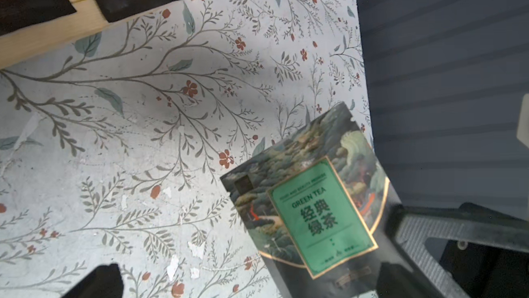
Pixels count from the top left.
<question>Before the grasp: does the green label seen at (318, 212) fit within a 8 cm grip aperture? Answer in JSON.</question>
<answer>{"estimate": true}</answer>
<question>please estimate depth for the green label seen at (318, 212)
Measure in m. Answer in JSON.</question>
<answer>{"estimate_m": 0.141}</answer>
